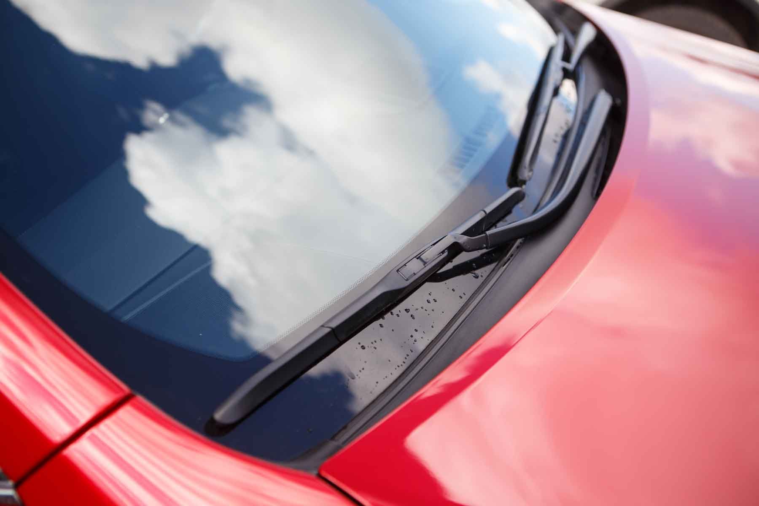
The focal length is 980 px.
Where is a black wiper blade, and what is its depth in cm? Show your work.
Position in the image: (424, 263)
Edge pixels: (212, 433), (609, 109)
Size in the image = sqrt((609 - 212)^2 + (433 - 109)^2) = 512 px
Actual size ≈ 68.0 cm
Distance from the camera = focal length * actual size / size in the image = 980 * 68.0 / 512 = 130.2 cm
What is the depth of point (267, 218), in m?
1.349
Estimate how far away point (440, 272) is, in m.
1.352
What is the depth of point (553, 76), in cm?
171.4
